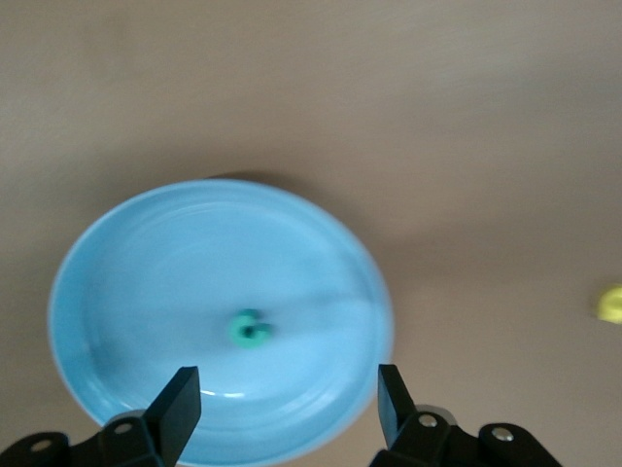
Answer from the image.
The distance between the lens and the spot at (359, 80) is twenty-one centimetres.
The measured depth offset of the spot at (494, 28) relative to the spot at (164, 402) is eight centimetres.
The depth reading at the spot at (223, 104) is twenty-one centimetres.
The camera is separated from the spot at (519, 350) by twenty-seven centimetres.
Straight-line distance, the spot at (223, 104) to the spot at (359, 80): eight centimetres.
